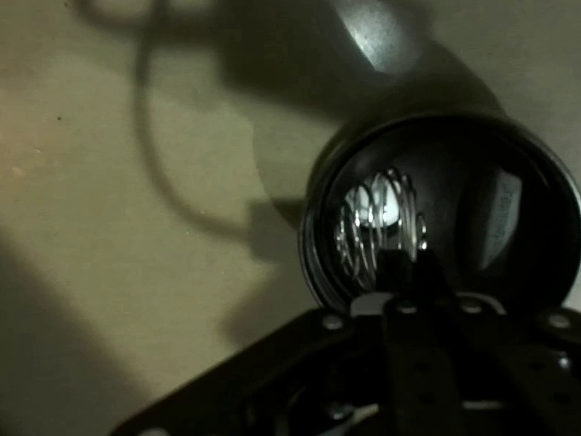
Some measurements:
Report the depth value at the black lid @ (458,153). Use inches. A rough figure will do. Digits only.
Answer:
7
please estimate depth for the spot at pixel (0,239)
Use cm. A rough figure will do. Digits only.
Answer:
29
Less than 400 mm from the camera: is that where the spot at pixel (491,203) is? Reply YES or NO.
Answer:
YES
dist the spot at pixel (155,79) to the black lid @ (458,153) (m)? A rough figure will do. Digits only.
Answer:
0.13
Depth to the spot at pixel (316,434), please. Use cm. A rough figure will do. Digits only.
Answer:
12
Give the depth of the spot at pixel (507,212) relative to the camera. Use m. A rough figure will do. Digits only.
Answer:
0.18
